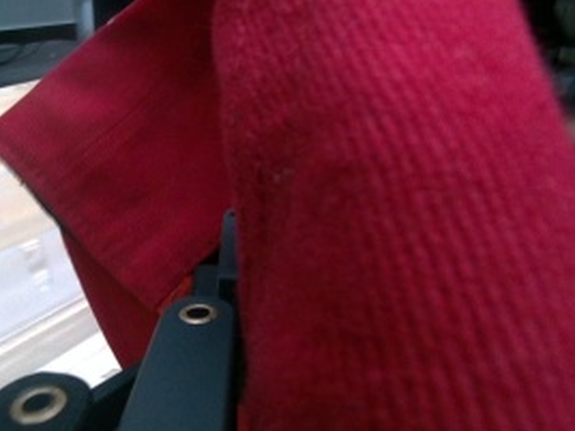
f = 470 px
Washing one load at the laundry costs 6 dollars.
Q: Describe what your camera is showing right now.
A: A close-up of red ribbed fabric fills most of the view, with a dark gripper with metal-ringed holes at the lower left and a bright, blurry background behind it.
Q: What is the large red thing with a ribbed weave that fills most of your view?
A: A piece of fabric
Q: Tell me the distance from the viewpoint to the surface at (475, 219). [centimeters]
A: 5.5 centimeters
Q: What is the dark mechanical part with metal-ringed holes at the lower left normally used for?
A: Gripping and holding objects
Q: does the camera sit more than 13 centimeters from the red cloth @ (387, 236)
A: No
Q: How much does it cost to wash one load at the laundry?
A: 6 dollars
